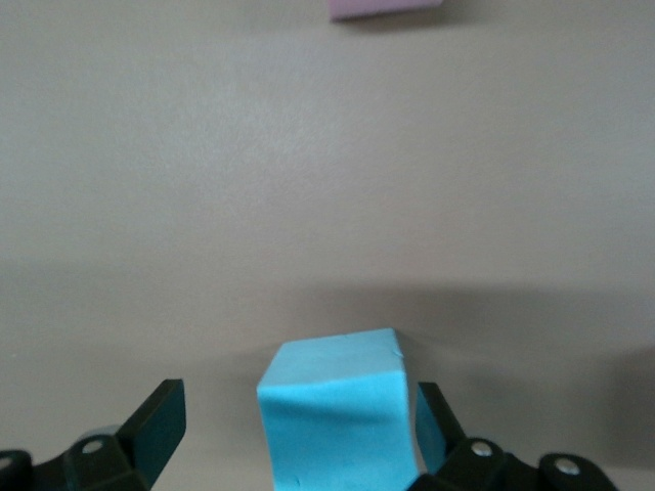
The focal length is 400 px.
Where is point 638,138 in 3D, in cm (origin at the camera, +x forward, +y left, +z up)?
(20.9, -16.4, 5.8)

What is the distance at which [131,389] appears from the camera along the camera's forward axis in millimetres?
243

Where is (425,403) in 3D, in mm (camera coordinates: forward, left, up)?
(132, -32, -52)

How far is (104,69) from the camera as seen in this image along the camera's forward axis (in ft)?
0.755

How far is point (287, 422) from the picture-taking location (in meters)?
0.170

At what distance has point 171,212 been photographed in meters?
0.233

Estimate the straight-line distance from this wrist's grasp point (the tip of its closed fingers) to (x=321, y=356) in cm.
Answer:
3.7

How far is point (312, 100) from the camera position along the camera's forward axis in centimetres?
22.2

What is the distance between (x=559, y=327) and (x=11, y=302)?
328mm

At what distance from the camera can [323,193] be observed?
225 millimetres

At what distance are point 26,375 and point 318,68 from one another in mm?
262

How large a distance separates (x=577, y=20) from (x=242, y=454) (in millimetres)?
310

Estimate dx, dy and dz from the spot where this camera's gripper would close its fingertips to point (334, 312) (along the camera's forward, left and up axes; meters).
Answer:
(0.066, -0.013, 0.022)

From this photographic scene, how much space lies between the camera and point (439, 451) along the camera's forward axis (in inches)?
4.62

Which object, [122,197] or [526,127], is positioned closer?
[526,127]

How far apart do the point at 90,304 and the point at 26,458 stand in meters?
0.152

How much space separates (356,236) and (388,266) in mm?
25

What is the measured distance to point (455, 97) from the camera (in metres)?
0.215

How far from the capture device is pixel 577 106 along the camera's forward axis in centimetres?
21.0

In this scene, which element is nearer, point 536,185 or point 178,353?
point 536,185

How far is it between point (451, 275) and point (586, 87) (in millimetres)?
123

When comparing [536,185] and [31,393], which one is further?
[31,393]

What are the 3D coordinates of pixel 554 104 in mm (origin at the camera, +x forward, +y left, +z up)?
(211, -121, 77)

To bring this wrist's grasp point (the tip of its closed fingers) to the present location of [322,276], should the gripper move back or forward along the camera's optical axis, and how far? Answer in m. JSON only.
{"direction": "forward", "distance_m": 0.065}

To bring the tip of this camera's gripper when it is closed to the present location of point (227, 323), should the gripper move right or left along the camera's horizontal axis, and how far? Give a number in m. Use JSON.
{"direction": "left", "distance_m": 0.050}
